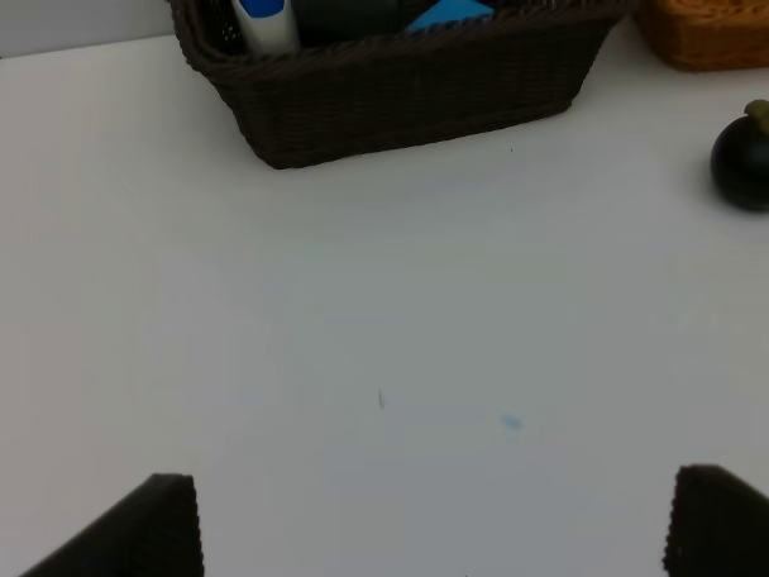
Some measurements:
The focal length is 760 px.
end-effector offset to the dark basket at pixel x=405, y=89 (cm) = left: 0.5, up: 1.3, forward: 39.5
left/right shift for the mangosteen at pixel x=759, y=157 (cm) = right: 20.9
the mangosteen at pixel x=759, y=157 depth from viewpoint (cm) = 46.9
